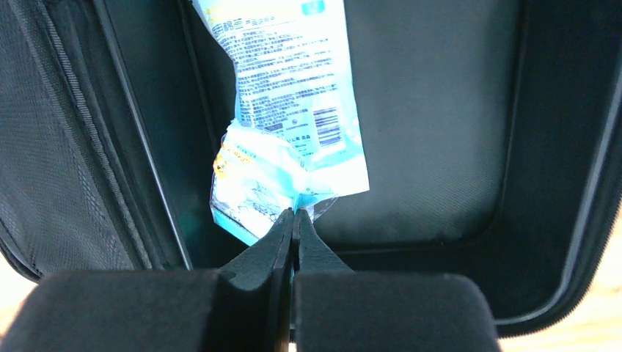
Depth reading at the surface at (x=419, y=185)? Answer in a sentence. The surface at (x=419, y=185) lies at roughly 23.7 centimetres from the camera.
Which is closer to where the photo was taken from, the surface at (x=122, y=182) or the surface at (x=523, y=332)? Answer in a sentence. Of the surface at (x=523, y=332) and the surface at (x=122, y=182), the one nearer the lens is the surface at (x=122, y=182).
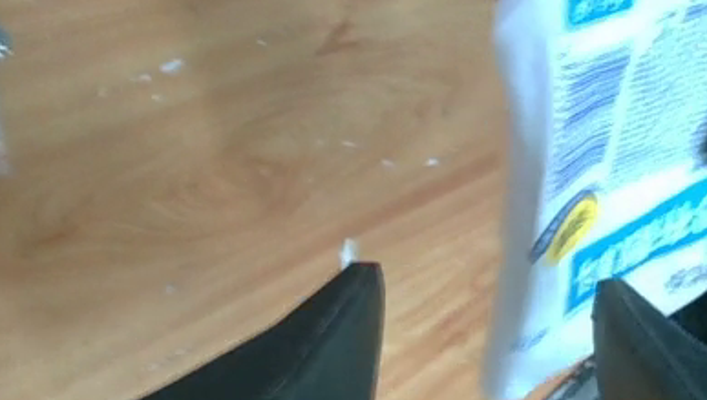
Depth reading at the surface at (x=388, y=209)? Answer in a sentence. The surface at (x=388, y=209) lies at roughly 34.6 centimetres from the camera.
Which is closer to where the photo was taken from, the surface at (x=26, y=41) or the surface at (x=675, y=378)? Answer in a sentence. Of the surface at (x=675, y=378) and the surface at (x=26, y=41), the one nearer the lens is the surface at (x=675, y=378).
